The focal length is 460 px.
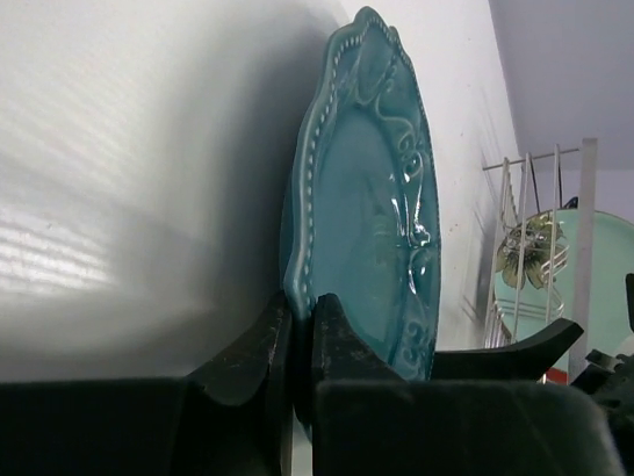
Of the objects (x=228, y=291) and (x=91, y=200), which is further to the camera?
(x=228, y=291)

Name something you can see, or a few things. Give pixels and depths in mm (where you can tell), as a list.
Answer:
- mint plate [614,258]: 495 mm
- rack wires [530,217]

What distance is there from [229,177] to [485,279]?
478mm

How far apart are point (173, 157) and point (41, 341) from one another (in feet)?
0.192

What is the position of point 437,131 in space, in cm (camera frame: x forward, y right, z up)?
(35.5, 9.4, 8.3)

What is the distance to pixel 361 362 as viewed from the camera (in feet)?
0.287

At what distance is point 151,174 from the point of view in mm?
124

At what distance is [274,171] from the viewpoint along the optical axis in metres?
0.172

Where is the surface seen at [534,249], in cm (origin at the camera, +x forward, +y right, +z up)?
(48.7, 23.7, -1.2)

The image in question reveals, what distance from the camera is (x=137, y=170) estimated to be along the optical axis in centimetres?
12.0

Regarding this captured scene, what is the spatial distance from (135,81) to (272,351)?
0.078 metres

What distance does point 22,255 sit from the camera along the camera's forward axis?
96mm

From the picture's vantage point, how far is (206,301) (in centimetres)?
14.3

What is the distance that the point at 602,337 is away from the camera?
0.470 metres

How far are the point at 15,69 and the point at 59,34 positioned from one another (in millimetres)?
14

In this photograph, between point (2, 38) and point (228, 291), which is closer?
point (2, 38)

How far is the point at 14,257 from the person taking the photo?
0.095m

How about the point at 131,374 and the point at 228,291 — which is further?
the point at 228,291
